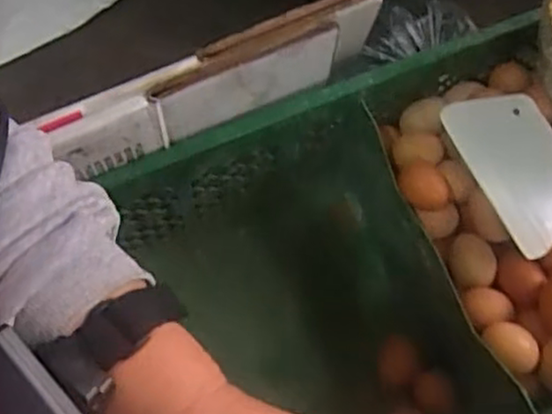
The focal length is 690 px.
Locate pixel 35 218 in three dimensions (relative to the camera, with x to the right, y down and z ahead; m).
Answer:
(-0.110, 0.005, 0.319)

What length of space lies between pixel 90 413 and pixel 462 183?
45.3cm

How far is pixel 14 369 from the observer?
0.953 ft

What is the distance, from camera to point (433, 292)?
27.09 inches

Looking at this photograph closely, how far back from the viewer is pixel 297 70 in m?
0.584

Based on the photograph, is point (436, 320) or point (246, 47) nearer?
point (246, 47)

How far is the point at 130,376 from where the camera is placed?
0.311 m

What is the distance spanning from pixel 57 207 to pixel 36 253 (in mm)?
24

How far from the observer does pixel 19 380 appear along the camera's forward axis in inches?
11.44

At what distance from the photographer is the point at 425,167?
2.076 feet

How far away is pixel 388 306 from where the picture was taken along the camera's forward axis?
0.708m

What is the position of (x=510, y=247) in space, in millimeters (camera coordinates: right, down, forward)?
(217, 36, 647)

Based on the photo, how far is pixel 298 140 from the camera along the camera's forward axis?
0.656 meters

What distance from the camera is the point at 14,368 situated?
291 mm

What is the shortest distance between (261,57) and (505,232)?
0.284 metres

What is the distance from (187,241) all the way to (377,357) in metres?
0.226

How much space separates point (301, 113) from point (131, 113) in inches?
6.49

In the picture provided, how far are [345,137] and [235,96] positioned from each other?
17.4 cm

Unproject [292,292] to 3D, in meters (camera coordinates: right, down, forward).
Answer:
(0.018, 0.088, 0.737)
